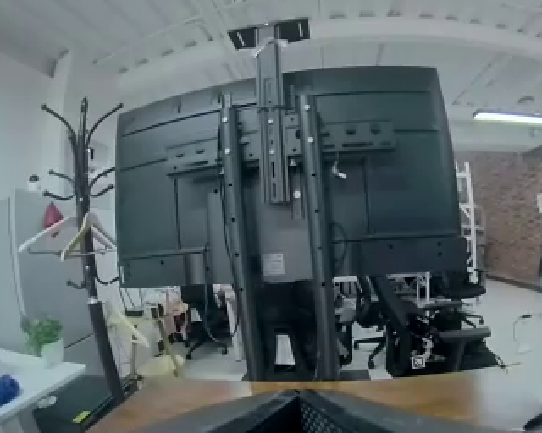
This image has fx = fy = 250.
The depth at the point at (392, 339) is 114 cm.
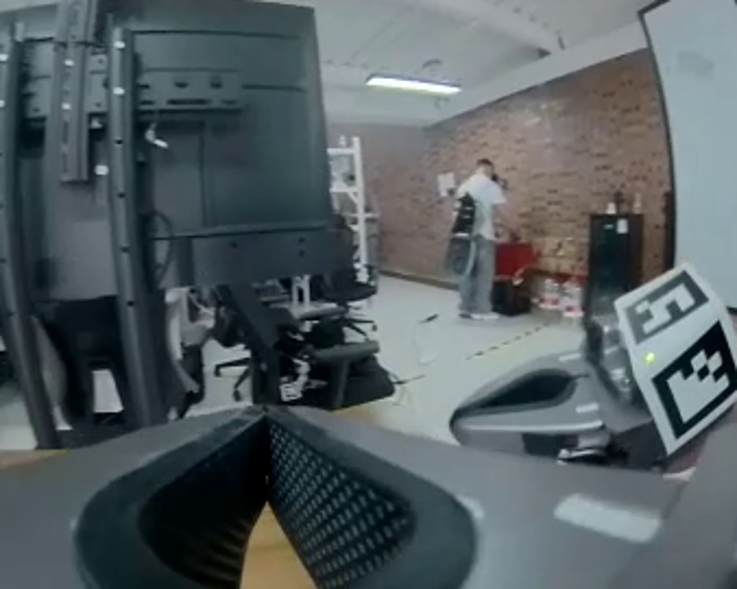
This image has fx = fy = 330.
The depth at the point at (291, 402) is 121 cm.
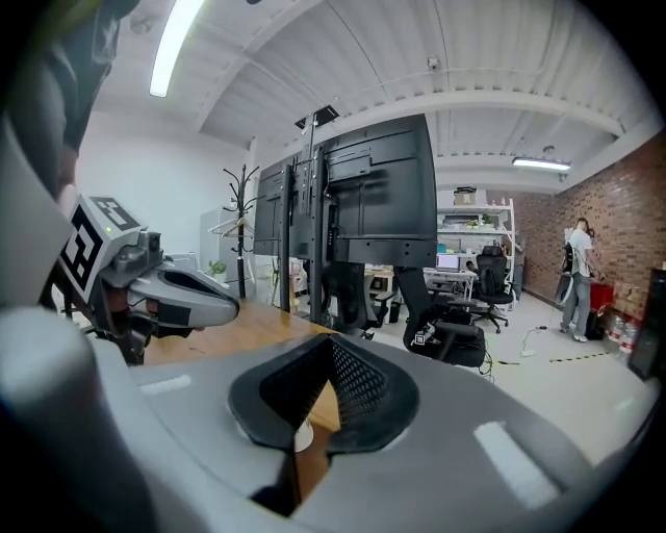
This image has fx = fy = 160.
The depth at the point at (442, 184) is 247 cm.
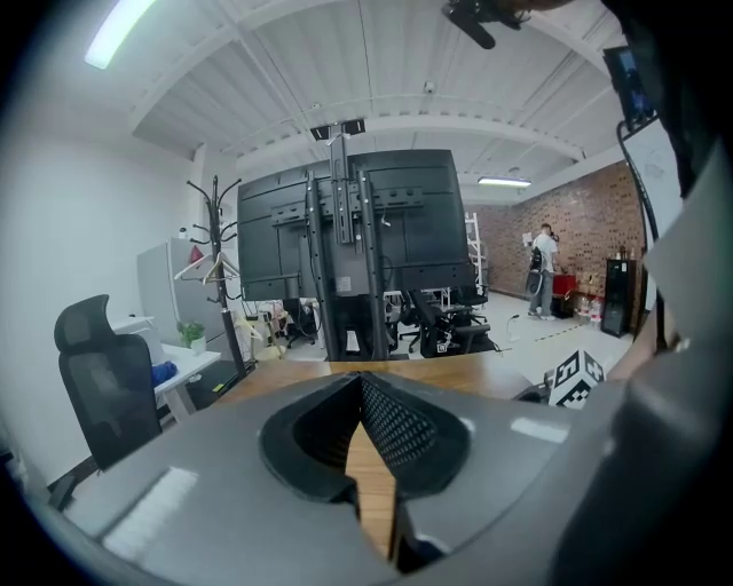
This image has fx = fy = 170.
The depth at the point at (378, 434) is 9 cm.
